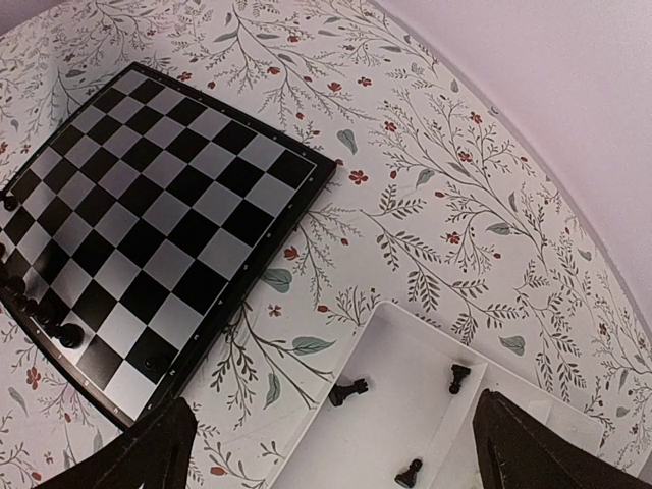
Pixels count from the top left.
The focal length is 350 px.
To line the hand up with the white tray seen at (408, 418), how far left or right, and how far up or down, in mm? Tell me briefly.
About 62 millimetres right and 141 millimetres down.
Tool tip moves 200 millimetres along its heading. Still short of the white tray seen at (408, 418) afterwards? Answer yes or no.
No.
Please find the distance between the board seen at (163, 214) and the gripper's fingertips. Measure in mm. Tell me briefly.
About 230 millimetres from the board seen at (163, 214).
